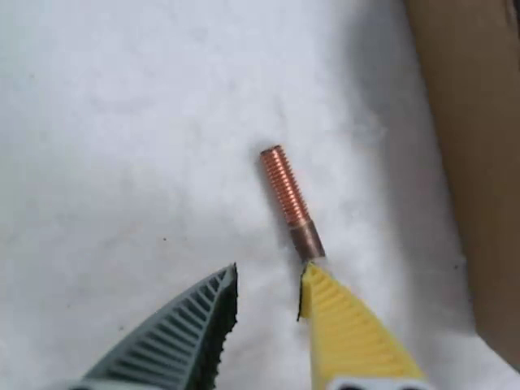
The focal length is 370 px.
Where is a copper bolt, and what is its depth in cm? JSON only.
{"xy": [305, 240], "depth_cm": 13.0}
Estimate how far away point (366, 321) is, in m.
0.094
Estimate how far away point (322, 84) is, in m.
0.131
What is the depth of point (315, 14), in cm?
12.7
